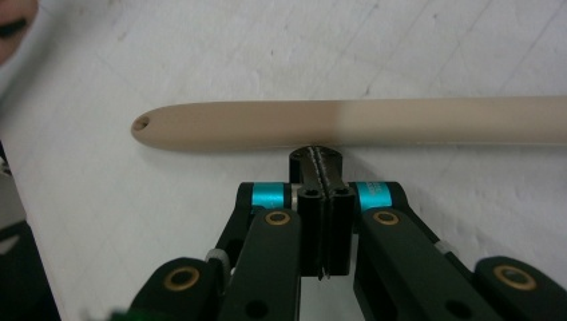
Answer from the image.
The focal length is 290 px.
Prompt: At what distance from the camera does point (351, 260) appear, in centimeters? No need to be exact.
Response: Close to 8 cm.

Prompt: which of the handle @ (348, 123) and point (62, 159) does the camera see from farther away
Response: Point (62, 159).

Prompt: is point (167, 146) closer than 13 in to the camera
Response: yes

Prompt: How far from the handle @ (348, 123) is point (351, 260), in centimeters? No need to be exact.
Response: Looks like 4 cm.

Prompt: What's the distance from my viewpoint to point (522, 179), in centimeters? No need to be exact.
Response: It's about 8 cm away.

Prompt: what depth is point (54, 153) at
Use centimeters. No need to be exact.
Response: Roughly 22 cm from the viewpoint.

